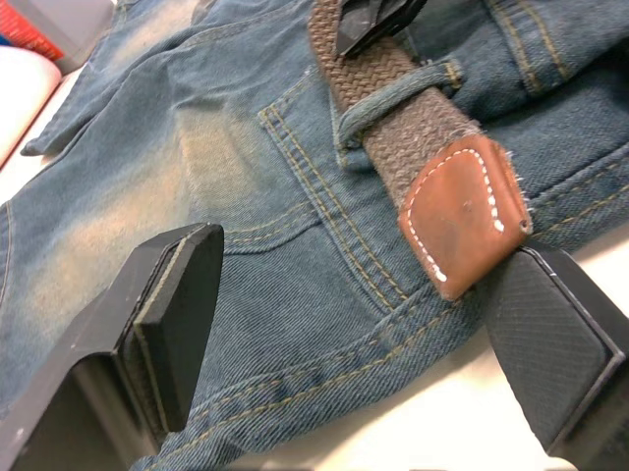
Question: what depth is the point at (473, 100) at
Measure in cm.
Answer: 12.6

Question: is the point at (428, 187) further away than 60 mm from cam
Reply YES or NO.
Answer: YES

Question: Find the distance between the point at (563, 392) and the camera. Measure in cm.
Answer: 6.9

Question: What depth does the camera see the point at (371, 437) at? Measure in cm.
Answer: 10.8

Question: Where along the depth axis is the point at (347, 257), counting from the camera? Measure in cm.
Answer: 13.3

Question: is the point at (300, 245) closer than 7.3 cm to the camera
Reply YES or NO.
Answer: NO

